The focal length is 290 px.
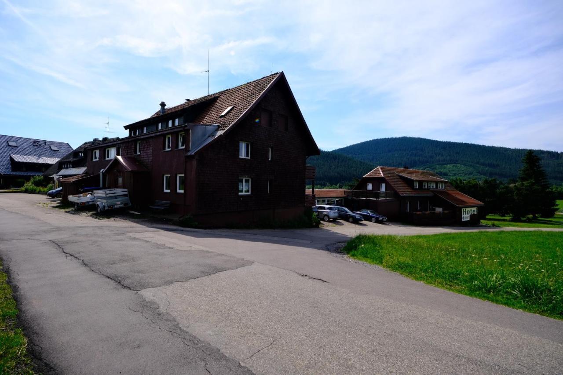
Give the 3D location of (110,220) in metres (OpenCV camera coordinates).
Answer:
(-10.07, 1.94, 17.05)

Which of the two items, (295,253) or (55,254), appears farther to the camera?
(295,253)

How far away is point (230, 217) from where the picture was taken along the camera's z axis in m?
19.9

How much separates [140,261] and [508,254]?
13720mm

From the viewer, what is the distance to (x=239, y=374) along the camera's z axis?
3.27 meters

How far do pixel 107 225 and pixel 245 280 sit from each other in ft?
38.2

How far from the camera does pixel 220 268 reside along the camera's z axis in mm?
7484

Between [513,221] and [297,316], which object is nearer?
[297,316]

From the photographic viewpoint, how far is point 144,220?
1745 cm

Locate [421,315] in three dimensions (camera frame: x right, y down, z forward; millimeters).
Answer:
(2446, 2242, 5082)

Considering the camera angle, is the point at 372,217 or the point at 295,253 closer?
the point at 295,253

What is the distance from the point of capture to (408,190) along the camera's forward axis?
42.1 meters

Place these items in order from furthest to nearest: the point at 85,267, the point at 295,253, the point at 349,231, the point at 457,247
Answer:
the point at 349,231
the point at 457,247
the point at 295,253
the point at 85,267

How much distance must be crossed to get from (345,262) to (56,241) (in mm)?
10068

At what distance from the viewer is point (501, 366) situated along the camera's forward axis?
358 centimetres

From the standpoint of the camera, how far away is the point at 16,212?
19.0 m

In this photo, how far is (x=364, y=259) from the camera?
10203 millimetres

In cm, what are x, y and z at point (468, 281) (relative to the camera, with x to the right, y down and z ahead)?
(463, 232, 717)

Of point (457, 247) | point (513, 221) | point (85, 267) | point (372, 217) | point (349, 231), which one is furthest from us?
point (513, 221)

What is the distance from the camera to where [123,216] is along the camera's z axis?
1833cm

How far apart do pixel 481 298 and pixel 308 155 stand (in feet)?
72.0

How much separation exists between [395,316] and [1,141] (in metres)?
72.0

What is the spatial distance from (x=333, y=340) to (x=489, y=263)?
25.7ft
